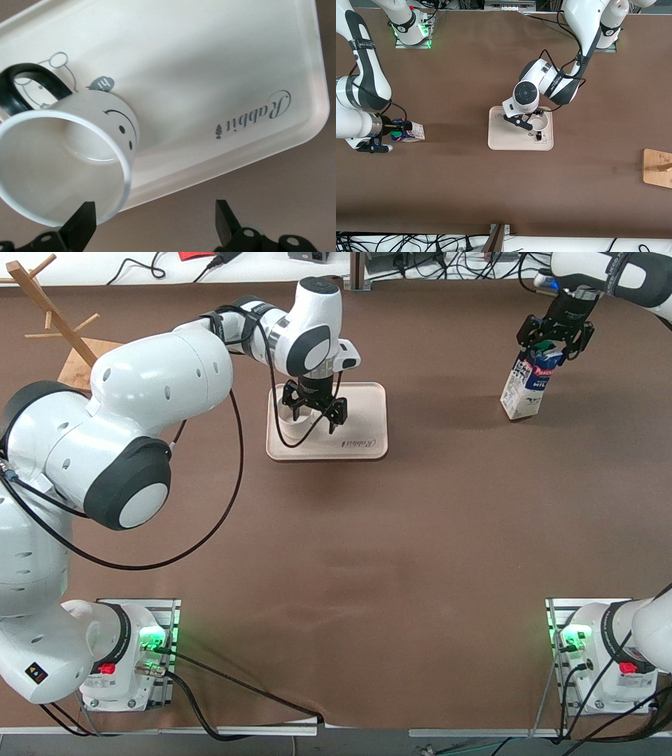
Q: Up or down relative to the camera picture to get the arm pointing at the black handle at <29, 86>?
A: I'd say up.
Q: Is the fingertip distance to the pale tray at <210, 78> shorter than 6 cm? (yes/no)
A: no
Q: Determine the axial distance between the fingertips and the black handle at <29, 86>.
A: Approximately 4.4 cm.
Q: What 3D move, in the hand's own frame, puts the fingertips on the white cup at <69, 162>?
A: 9.2 cm to the left, 2.3 cm up and 4.3 cm forward.
Q: left or right to line up w/ the black handle at <29, 86>?
A: The answer is left.
